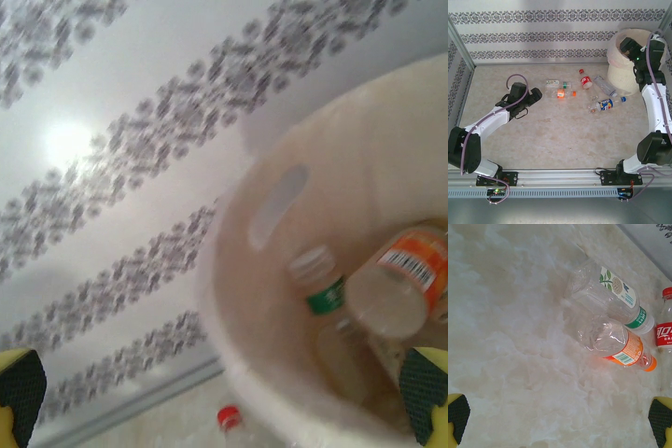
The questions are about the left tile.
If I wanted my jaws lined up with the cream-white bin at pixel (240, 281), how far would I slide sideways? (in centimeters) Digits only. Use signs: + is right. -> 1.3
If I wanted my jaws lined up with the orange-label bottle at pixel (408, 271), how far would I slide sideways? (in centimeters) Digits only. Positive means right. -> 13.3
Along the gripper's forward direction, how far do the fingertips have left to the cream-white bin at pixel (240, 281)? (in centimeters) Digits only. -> 14.8
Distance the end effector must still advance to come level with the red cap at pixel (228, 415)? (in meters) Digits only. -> 0.241
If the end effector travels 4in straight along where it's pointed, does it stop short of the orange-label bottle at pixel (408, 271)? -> yep
